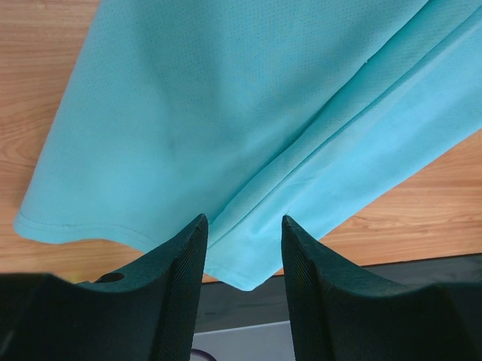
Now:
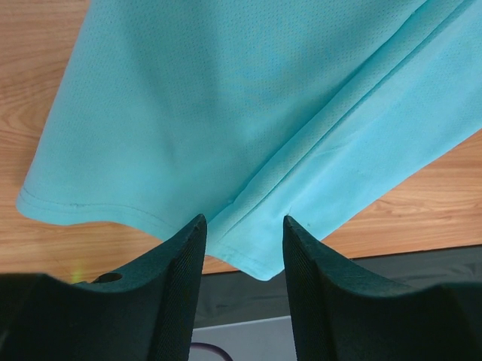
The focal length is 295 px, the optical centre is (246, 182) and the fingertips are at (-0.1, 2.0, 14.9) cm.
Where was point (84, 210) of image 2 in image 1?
[76, 230]
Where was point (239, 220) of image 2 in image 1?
[219, 237]
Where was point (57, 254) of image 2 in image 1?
[52, 267]
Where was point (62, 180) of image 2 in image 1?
[55, 204]
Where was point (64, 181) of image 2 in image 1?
[57, 205]
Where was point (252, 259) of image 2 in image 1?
[236, 272]
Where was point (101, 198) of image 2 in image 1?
[91, 219]
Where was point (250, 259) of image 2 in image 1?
[234, 272]
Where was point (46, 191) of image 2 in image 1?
[40, 214]
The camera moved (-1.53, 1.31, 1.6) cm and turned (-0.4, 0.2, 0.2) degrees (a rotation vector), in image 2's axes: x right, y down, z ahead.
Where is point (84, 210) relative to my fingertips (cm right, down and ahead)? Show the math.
Same point in image 1: (76, 230)
Lens distortion: small
Corrected for the turn = (76, 230) rotated by (0.4, -0.2, -0.2) degrees = (75, 229)
Parallax in y = 229 - 210 = 19 px
Pixels from centre = 229 - 182 = 47 px
Depth = (focal length × move down - pixels from centre × move ahead) / parallax = (295 × 1.31 - 47 × 1.6) / 19 = (386.45 - 75.2) / 19 = 311.25 / 19 = 16.4 cm
Right of the camera = (x - centre x) × depth / focal length = (84 - 246) × 16.4 / 295 = -9.0 cm
Down from the camera = (y - centre y) × depth / focal length = (210 - 182) × 16.4 / 295 = 1.6 cm
Offset = (right, down, depth) - fingertips = (-9.0, 1.6, 16.4) - (-0.1, 2.0, 14.9) = (-8.9, -0.4, 1.5) cm
Between the fingers? no
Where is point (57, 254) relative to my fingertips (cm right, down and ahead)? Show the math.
Same point in image 1: (52, 267)
Lens distortion: small
Corrected for the turn = (52, 267) rotated by (0.4, -0.2, -0.2) degrees = (51, 266)
Parallax in y = 266 - 254 = 12 px
Pixels from centre = 266 - 182 = 84 px
Depth = (focal length × move down - pixels from centre × move ahead) / parallax = (295 × 1.31 - 84 × 1.6) / 12 = (386.45 - 134.4) / 12 = 252.05 / 12 = 21.0 cm
Right of the camera ≈ -13.6 cm
Down from the camera ≈ 5.2 cm
Offset = (right, down, depth) - fingertips = (-13.6, 5.2, 21.0) - (-0.1, 2.0, 14.9) = (-13.5, 3.2, 6.1) cm
Between the fingers? no
